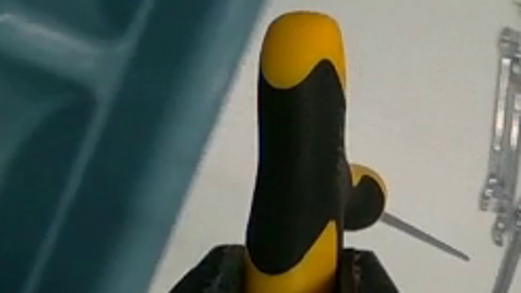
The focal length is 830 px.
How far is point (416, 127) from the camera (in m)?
0.489
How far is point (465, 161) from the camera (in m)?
0.524
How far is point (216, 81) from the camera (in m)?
0.290
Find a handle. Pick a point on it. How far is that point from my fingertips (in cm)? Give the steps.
Where the fingertips would meet: at (288, 265), depth ≈ 14.9 cm
Handle: at (300, 89), depth ≈ 12.8 cm
Ahead = object depth - fingertip depth = 12.8 - 14.9 = -2.1 cm
Right of the fingertips ≈ 0.3 cm
Down from the fingertips ≈ -3.0 cm
Distance = √(ahead² + right² + down²) = √((-2.1)² + 0.3² + (-3.0)²) = 3.7 cm
